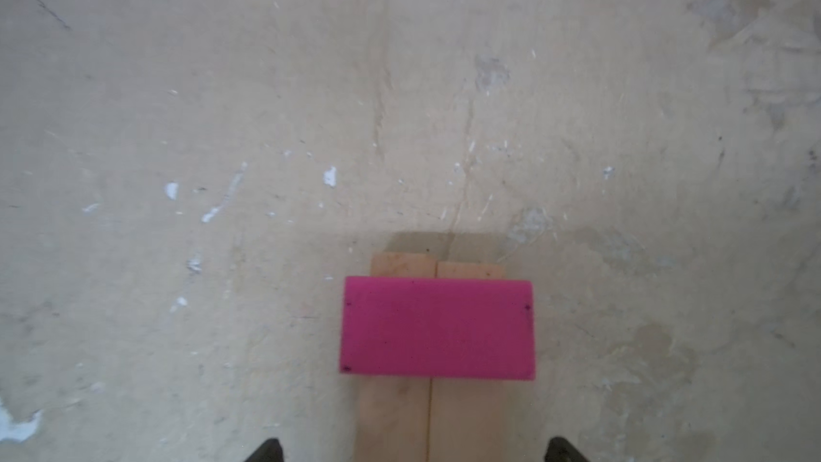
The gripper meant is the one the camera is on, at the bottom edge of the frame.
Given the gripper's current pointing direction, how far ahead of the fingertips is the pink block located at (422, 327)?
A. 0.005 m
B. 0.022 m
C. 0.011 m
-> B. 0.022 m
